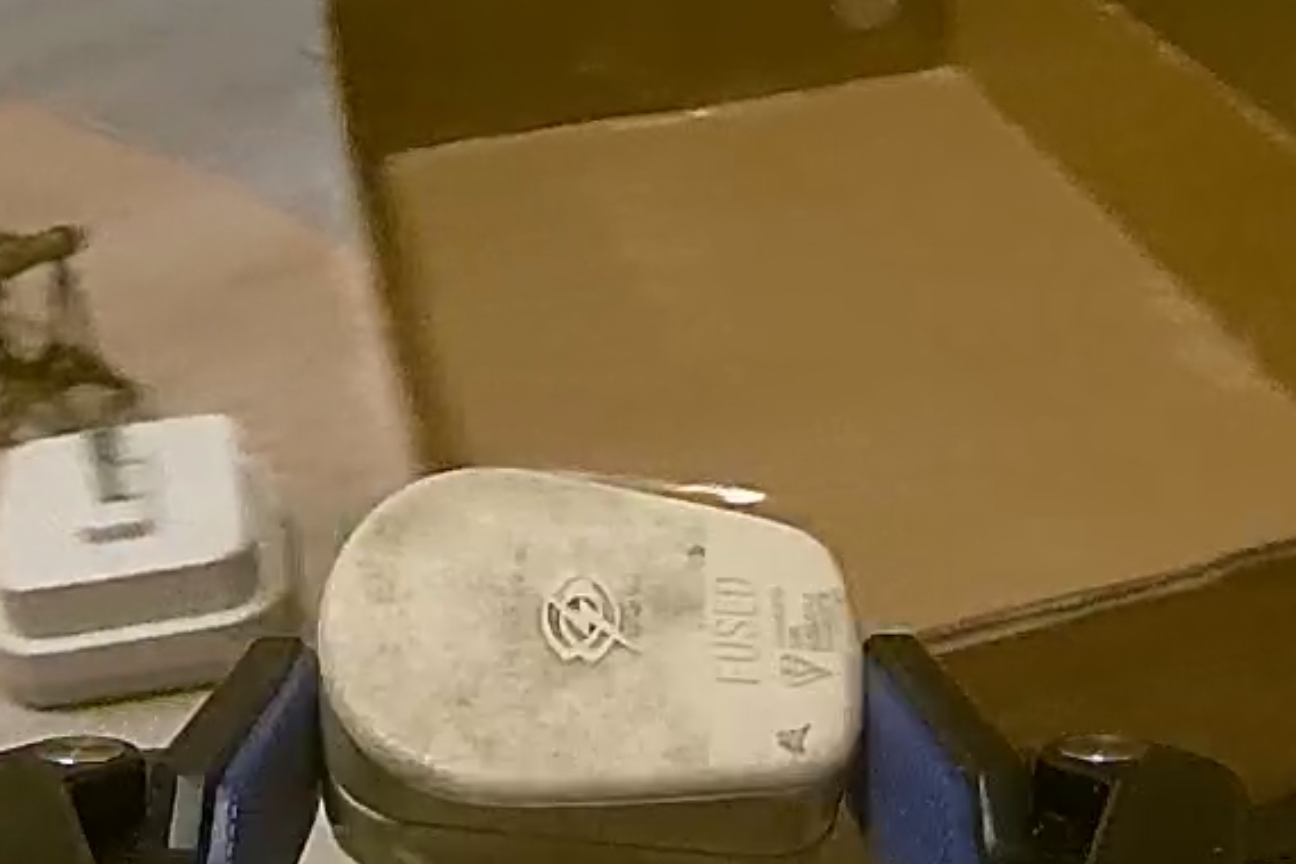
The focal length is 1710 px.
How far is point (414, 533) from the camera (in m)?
0.134
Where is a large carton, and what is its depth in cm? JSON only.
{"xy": [846, 217], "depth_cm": 49.1}
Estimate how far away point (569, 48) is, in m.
0.541
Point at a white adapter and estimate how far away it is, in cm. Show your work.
Position in the image: (594, 699)
Endpoints: (316, 657), (846, 775)
Apparent span = sqrt((846 - 316)**2 + (775 - 657)**2) = 543 px
Actual span ~ 4.1 cm
Distance = focal length * actual span / apparent span = 1710 * 4.1 / 543 = 12.9 cm
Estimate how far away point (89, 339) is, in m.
0.462
